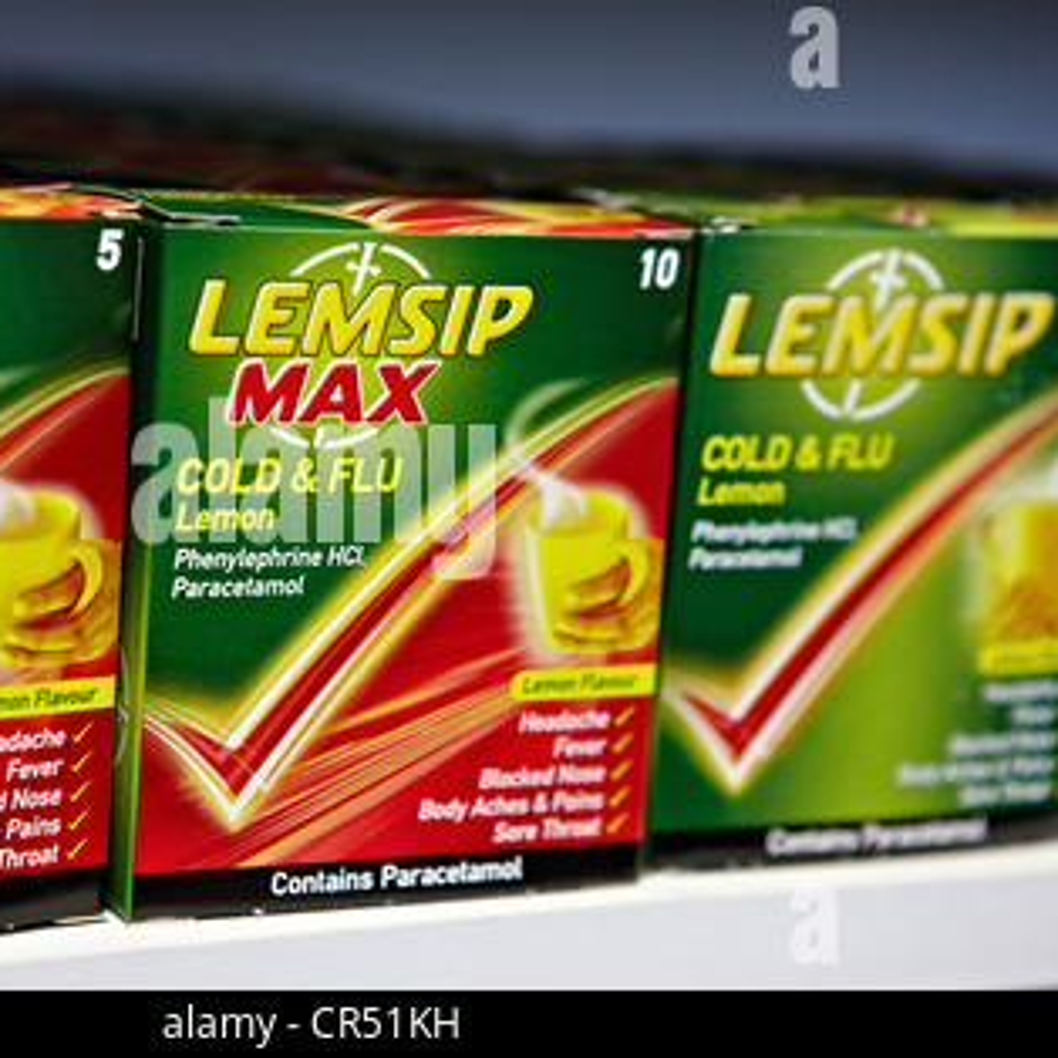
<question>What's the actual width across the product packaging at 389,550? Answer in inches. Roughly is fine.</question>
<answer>Best guess: 3 in.</answer>
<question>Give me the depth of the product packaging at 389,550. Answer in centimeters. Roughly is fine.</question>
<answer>It's roughly 44 cm from the lens.</answer>
